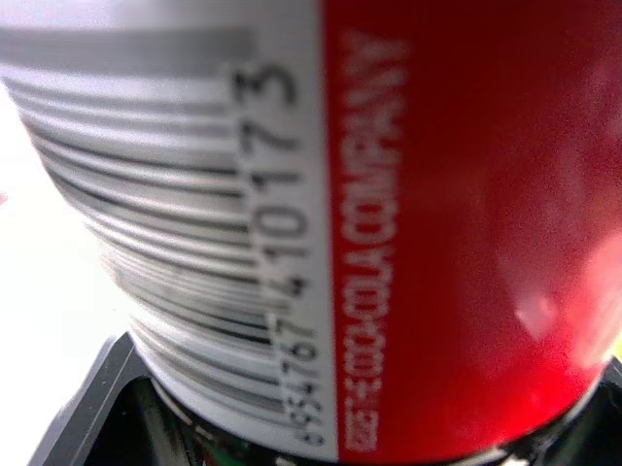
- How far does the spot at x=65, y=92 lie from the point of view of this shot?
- The camera is 1.5 inches from the spot at x=65, y=92.
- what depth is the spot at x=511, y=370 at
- It's 1.8 inches away.
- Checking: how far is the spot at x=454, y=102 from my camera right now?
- The depth is 1.1 inches.
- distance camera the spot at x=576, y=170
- Maybe 1.3 inches.
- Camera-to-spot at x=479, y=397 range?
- Roughly 1.8 inches from the viewpoint.
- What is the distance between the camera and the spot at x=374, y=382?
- 1.6 inches, roughly.
